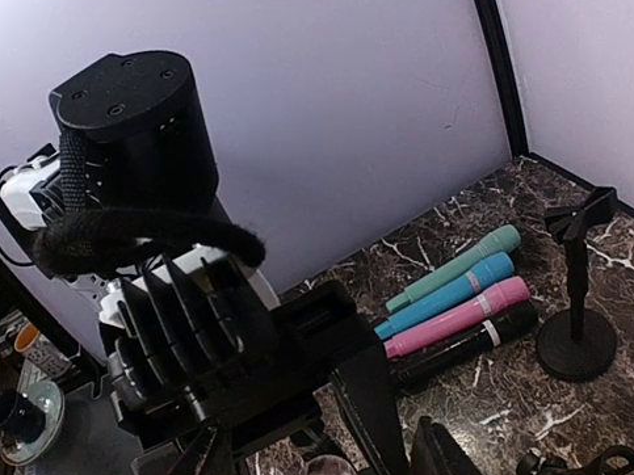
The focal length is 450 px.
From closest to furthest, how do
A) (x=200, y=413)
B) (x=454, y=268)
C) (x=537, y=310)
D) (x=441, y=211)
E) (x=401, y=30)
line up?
(x=200, y=413) → (x=537, y=310) → (x=454, y=268) → (x=401, y=30) → (x=441, y=211)

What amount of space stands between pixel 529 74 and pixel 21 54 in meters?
0.875

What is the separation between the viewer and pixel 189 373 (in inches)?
3.19

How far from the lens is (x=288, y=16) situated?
2.128ft

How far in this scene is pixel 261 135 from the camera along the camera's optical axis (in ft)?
2.396

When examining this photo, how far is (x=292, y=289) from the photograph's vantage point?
83.7 centimetres

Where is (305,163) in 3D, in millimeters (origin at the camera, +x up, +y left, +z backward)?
(129, 21, -779)

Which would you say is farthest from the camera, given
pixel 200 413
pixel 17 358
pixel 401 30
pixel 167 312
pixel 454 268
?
pixel 17 358

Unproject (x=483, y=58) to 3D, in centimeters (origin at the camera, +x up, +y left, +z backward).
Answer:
(34.7, -32.5, -78.8)

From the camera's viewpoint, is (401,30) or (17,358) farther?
(17,358)

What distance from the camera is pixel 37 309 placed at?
73.4cm

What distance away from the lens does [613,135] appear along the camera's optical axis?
0.606 m

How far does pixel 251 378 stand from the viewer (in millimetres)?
149

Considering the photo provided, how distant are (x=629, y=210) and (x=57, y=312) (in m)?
1.047

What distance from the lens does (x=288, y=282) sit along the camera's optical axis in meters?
0.885

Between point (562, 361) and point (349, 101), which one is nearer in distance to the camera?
point (562, 361)

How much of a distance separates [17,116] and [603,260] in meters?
0.927

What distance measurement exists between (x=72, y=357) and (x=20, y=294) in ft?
0.561

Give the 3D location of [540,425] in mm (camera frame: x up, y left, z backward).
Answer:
(-224, -260, -453)

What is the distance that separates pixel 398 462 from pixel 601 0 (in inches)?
25.24

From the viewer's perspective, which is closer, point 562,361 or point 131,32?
point 562,361

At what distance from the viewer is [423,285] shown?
0.664 meters

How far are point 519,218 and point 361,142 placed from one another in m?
0.311
